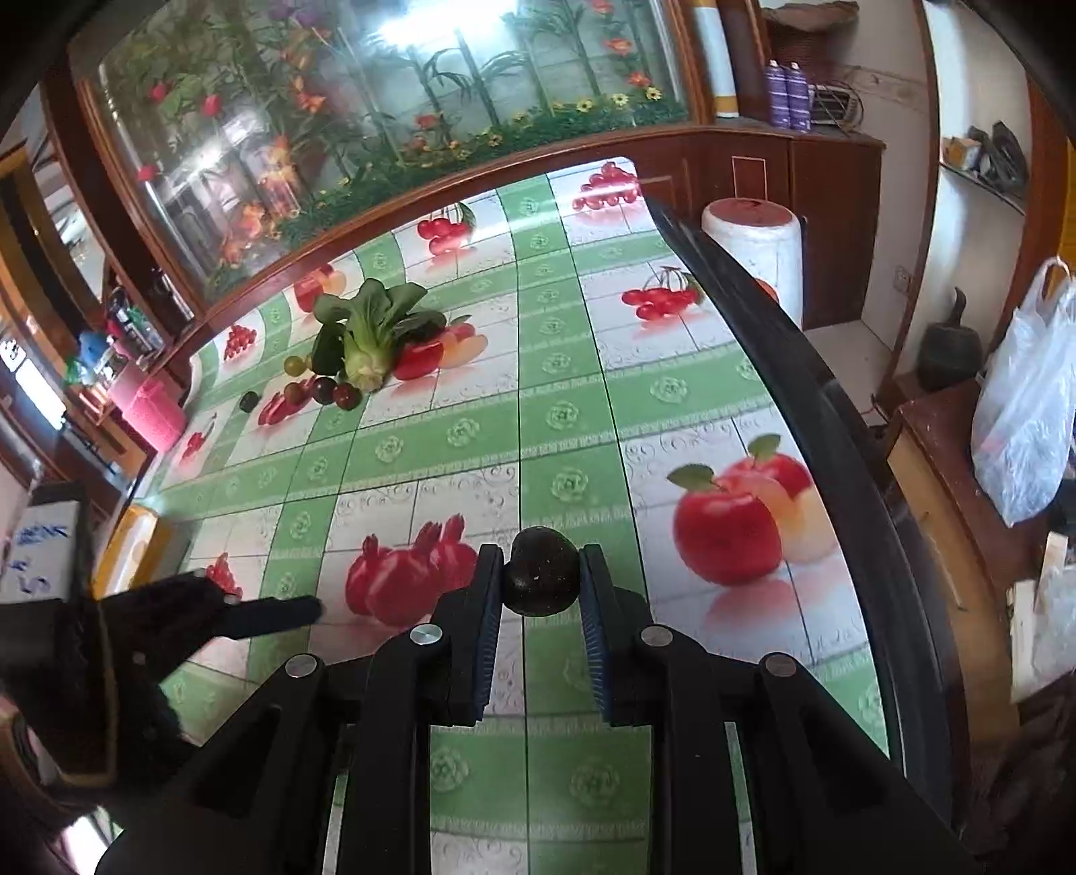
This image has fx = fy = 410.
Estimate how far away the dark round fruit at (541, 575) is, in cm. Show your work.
Physical span ≈ 2.7 cm
Edge pixels: (541, 526), (541, 617)
Apparent span = 617 − 526 = 91 px
Depth = focal length × physical span ÷ apparent span = 410 × 2.7 ÷ 91 = 12.2 cm
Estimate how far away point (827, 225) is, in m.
0.879
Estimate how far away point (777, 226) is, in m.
0.769
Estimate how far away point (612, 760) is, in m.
0.129
